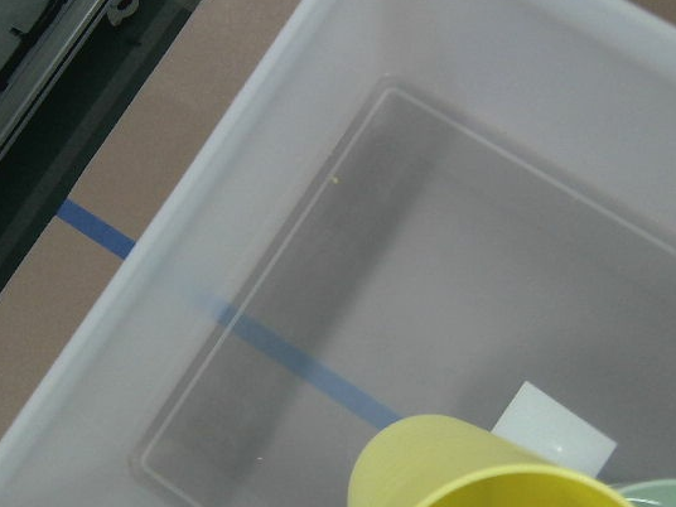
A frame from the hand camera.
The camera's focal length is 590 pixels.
In this picture, how far from the camera is the spot at [85, 72]? (in centimetres) Number only.
115.8
Does the spot at [40, 30] or the spot at [588, 206] sit farther from the camera?
spot at [40, 30]
How far from the camera would you say the spot at [419, 128] is? (in centimetres) Number only.
27.5
For this image, is the camera closer to the spot at [305, 323] or not, when compared with the spot at [483, 25]?
nope
Would you say the spot at [619, 119] lies more than 9 cm from where the camera is?
yep
